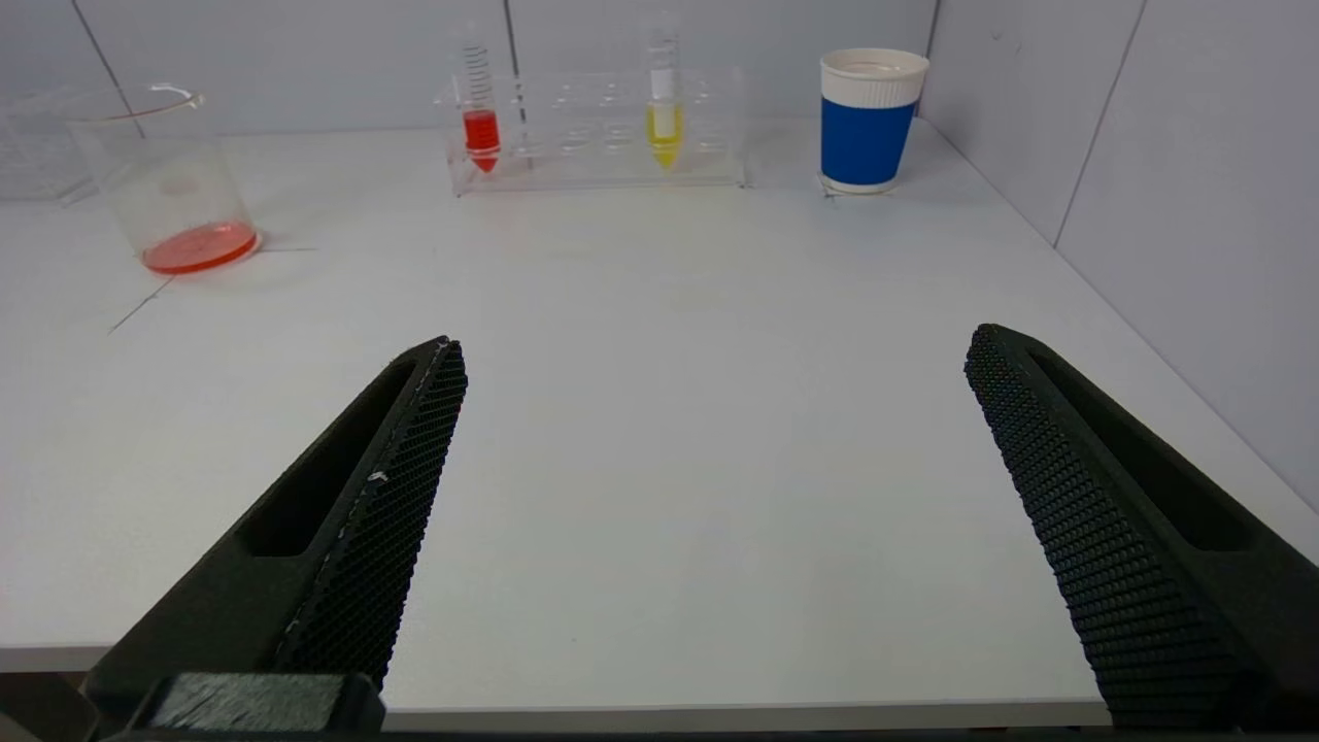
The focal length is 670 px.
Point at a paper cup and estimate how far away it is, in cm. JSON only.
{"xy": [872, 78], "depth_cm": 45.9}
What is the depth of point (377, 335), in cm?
38.9
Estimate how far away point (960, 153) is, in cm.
58.4
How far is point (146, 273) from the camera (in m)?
0.46
